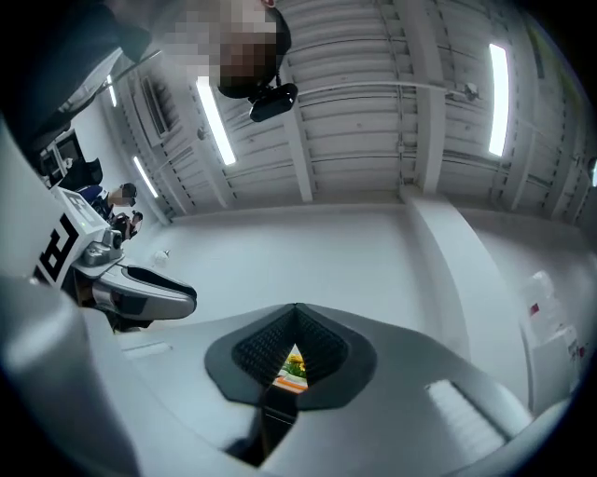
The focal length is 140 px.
<question>How much farther away does the spot at pixel (180, 212) sit than the spot at pixel (239, 151) in feet? A rough figure will do. Tell me briefly.</question>
<answer>By about 4 feet.</answer>
<question>What's the depth to the spot at pixel (385, 126) in feet? A rough figure will do. Tell me briefly.</question>
<answer>Its depth is about 4 feet.</answer>
<question>which one is more distant the spot at pixel (345, 125) or the spot at pixel (311, 159)
Tell me briefly.</question>
<answer>Farther: the spot at pixel (311, 159)</answer>
<question>Could you estimate how far the spot at pixel (213, 214) is from the camera in feet? A rough figure will do. Tell me briefly.</question>
<answer>Looks like 9 feet.</answer>
